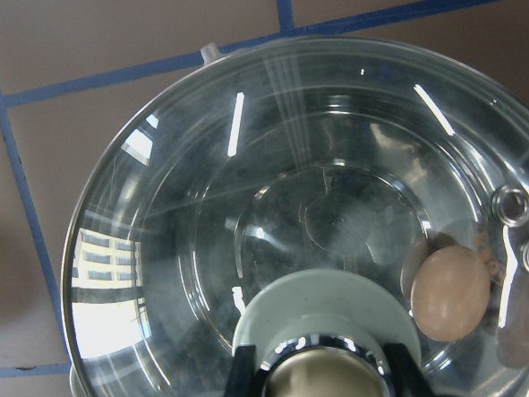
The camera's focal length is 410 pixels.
Query: What's the depth of the beige knob seen at (x=320, y=389) in this frame, in millimetres?
Result: The z-distance from the camera to the beige knob seen at (x=320, y=389) is 130 millimetres.
